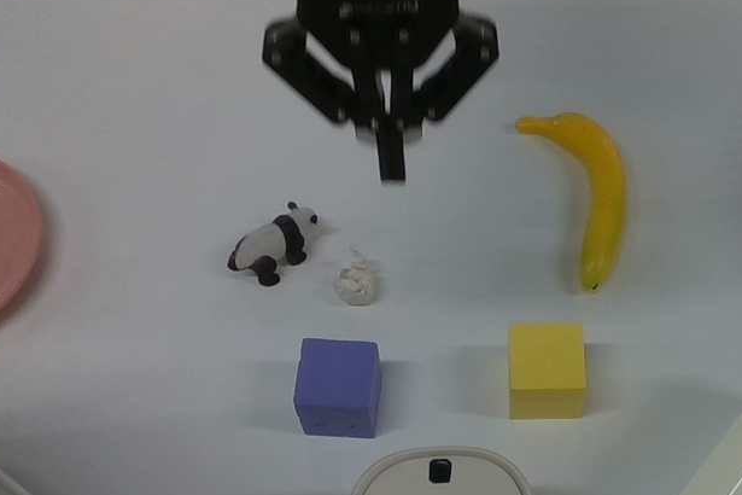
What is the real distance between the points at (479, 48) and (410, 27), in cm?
3.9
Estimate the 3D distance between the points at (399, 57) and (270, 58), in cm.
6.8
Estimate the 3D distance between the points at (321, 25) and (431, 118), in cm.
7.9
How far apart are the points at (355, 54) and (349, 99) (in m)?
0.042
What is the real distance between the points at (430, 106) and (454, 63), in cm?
2.7
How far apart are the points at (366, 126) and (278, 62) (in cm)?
6.0
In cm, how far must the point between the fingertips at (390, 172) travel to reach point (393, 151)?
2.6
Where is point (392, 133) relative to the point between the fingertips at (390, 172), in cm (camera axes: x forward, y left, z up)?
-3.3, -0.6, 1.5
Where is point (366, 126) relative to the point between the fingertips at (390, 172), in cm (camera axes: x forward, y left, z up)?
-4.0, 0.9, 1.8
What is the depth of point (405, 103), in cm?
59.2
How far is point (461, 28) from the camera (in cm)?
56.9
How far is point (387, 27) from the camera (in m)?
0.557
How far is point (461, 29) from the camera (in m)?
0.569
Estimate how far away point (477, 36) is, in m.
0.572
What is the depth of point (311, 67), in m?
0.582
